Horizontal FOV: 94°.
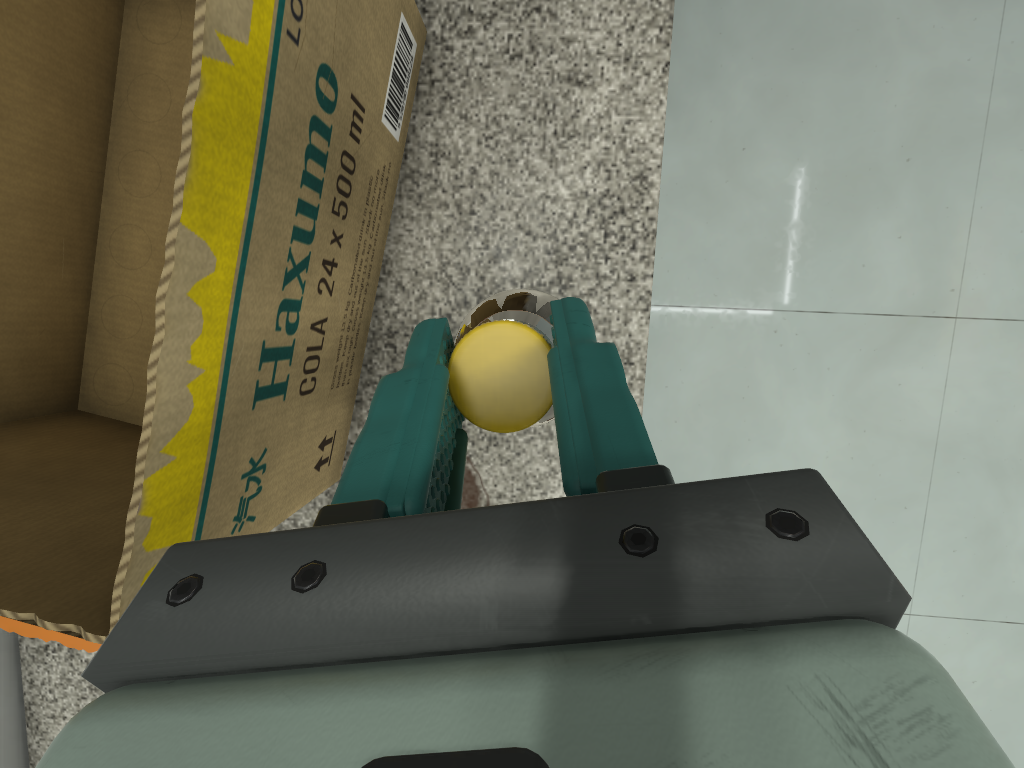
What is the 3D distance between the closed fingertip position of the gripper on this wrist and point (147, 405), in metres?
0.160

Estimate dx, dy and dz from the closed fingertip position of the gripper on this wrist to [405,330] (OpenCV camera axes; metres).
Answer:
(-0.093, -0.036, 0.277)

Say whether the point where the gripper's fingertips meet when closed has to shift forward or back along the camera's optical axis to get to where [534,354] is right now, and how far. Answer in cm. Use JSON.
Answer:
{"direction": "back", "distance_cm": 2.3}

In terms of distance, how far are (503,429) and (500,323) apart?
1.14 inches

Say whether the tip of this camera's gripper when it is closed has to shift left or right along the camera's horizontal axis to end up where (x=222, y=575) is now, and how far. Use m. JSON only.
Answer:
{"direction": "left", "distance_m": 0.038}

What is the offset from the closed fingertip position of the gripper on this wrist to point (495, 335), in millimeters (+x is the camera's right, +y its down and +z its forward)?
(-3, -1, -23)

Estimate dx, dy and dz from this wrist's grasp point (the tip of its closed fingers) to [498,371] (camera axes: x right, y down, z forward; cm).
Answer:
(-0.2, 0.8, -2.2)

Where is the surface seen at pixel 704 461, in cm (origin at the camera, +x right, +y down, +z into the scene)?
(53.0, 21.3, 132.4)

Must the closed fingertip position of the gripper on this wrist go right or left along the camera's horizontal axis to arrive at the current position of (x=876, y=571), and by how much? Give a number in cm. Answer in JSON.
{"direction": "right", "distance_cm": 4.1}

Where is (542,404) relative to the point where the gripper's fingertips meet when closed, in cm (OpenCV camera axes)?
(1.0, 1.7, -2.2)

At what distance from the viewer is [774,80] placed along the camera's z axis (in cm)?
119.9

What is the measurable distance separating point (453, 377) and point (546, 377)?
0.084ft

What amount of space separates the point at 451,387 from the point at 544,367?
26 millimetres

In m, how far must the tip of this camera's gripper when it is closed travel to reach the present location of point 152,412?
0.159

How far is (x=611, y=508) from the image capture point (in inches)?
2.54

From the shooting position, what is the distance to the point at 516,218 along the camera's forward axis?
1.350 feet

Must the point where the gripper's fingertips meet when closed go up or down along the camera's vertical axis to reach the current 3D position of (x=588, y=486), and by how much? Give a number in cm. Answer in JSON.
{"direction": "down", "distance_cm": 2.9}

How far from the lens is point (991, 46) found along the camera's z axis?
3.794 ft

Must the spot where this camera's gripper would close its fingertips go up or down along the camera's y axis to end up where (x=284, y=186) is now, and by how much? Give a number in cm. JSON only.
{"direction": "up", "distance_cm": 9.3}

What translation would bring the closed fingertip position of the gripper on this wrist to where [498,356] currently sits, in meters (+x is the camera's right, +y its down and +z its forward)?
(-0.002, 0.004, -0.022)
